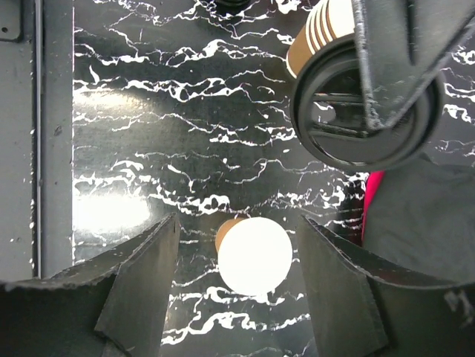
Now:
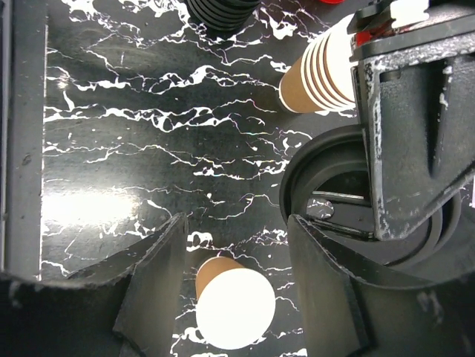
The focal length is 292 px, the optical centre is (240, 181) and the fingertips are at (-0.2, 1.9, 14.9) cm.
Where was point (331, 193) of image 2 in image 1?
[331, 93]
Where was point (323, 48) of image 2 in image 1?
[325, 7]
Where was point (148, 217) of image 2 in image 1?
[168, 181]
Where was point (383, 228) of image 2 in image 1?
[373, 117]
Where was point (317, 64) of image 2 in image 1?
[320, 22]
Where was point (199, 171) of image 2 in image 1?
[214, 138]
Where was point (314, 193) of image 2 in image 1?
[317, 94]
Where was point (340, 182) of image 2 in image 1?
[338, 83]
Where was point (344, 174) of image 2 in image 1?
[341, 74]
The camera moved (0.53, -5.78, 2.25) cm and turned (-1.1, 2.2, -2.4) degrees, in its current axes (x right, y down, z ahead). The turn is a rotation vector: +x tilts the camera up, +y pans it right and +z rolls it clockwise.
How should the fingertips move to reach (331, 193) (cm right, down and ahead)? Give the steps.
Same point in image 1: (331, 93)
Lens distortion: small
Corrected for the turn = (331, 93) rotated by (1.1, -2.2, 2.4) degrees = (323, 92)
Disparity in y = 92 - 193 = -101 px
Pixels from centre = 92 - 181 = -89 px
Depth = (focal length × move down - pixels from centre × move ahead) / disparity = (292 × (-5.78) - (-89) × 2.25) / (-101) = (-1687.76 - (-200.25)) / (-101) = -1487.51 / (-101) = 14.7 cm
Right of the camera = (x - centre x) × depth / focal length = (331 - 240) × 14.7 / 292 = 4.6 cm
Down from the camera = (y - centre y) × depth / focal length = (193 - 181) × 14.7 / 292 = 0.6 cm
Offset = (right, down, depth) - fingertips = (4.6, 0.6, 14.7) - (-0.2, 1.9, 14.9) = (4.8, -1.3, -0.2) cm
Between the fingers? maybe
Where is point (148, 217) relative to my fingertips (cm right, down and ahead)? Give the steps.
Same point in image 1: (168, 181)
Lens distortion: small
Corrected for the turn = (168, 181) rotated by (1.1, -2.2, 2.4) degrees = (156, 172)
Disparity in y = 172 - 217 = -45 px
Pixels from centre = 172 - 181 = -9 px
Depth = (focal length × move down - pixels from centre × move ahead) / disparity = (292 × (-5.78) - (-9) × 2.25) / (-45) = (-1687.76 - (-20.25)) / (-45) = -1667.51 / (-45) = 37.1 cm
Right of the camera = (x - centre x) × depth / focal length = (148 - 240) × 37.1 / 292 = -11.7 cm
Down from the camera = (y - centre y) × depth / focal length = (217 - 181) × 37.1 / 292 = 4.6 cm
Offset = (right, down, depth) - fingertips = (-11.7, 4.6, 37.1) - (-0.2, 1.9, 14.9) = (-11.5, 2.7, 22.2) cm
Between the fingers? no
